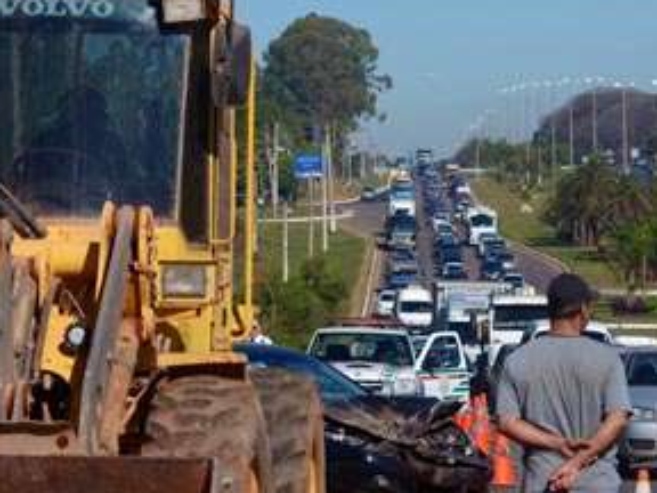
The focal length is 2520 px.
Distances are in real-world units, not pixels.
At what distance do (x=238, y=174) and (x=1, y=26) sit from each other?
5.72ft

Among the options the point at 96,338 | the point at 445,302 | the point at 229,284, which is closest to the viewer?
the point at 96,338

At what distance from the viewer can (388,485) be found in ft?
73.6

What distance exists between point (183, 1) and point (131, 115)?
64cm

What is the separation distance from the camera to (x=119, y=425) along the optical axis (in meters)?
11.2

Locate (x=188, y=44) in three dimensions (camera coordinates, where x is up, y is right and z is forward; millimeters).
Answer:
(1044, -726, 13078)

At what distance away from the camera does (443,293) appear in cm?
6205

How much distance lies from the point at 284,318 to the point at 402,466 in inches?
1828

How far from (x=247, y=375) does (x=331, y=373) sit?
12457 mm

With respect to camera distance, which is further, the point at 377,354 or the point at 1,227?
the point at 377,354

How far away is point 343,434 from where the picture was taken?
887 inches

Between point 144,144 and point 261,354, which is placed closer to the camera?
point 144,144

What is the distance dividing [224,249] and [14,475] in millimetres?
3367

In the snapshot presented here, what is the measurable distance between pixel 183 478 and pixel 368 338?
101 ft

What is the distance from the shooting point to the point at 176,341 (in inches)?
504

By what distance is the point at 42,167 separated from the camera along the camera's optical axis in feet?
42.3

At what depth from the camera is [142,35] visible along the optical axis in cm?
1307

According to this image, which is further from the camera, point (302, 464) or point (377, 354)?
point (377, 354)

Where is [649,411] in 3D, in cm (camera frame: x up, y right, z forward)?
(-200, 387, 3030)

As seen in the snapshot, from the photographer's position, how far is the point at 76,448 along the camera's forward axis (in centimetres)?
1064

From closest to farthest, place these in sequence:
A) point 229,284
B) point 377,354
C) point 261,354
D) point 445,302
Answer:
point 229,284 < point 261,354 < point 377,354 < point 445,302

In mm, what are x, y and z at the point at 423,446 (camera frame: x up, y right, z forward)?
(-1787, 847, 22474)

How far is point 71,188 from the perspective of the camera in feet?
42.0
